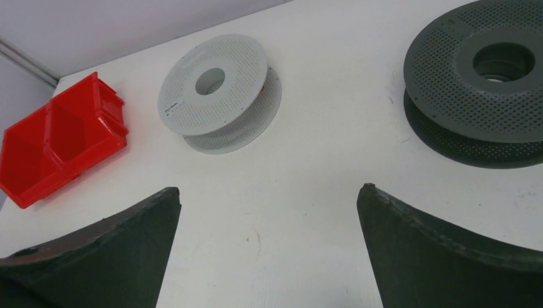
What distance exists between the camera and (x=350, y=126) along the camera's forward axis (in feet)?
1.437

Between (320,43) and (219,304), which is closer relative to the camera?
(219,304)

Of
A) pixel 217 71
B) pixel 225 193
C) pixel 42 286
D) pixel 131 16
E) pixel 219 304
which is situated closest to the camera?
pixel 42 286

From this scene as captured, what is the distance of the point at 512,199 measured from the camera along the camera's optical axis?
0.326 meters

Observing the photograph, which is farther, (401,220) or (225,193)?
(225,193)

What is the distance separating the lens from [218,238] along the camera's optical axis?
431 millimetres

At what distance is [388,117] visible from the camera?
42.4 centimetres

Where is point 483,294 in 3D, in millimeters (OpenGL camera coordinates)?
(43, -28, -62)

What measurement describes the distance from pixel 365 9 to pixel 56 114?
0.625 metres

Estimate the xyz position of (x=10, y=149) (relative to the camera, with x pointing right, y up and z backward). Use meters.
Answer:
(-0.529, 0.010, -0.614)

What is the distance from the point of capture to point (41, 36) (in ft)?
2.411

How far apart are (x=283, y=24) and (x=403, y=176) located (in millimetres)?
378

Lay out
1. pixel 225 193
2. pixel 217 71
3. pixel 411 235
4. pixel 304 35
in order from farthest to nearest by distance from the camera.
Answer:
1. pixel 304 35
2. pixel 217 71
3. pixel 225 193
4. pixel 411 235

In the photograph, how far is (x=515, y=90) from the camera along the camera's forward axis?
30.8 centimetres

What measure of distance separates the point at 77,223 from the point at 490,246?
2.066 ft

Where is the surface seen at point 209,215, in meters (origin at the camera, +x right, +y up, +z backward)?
(-0.092, -0.091, -0.455)

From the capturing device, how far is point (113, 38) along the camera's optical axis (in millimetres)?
736

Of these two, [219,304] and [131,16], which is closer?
[219,304]

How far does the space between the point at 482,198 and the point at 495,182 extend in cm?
2.4

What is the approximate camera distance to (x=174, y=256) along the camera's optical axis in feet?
1.456

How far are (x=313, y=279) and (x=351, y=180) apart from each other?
0.132 metres

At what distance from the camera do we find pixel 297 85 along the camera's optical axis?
50.9cm

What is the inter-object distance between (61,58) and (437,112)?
0.889m
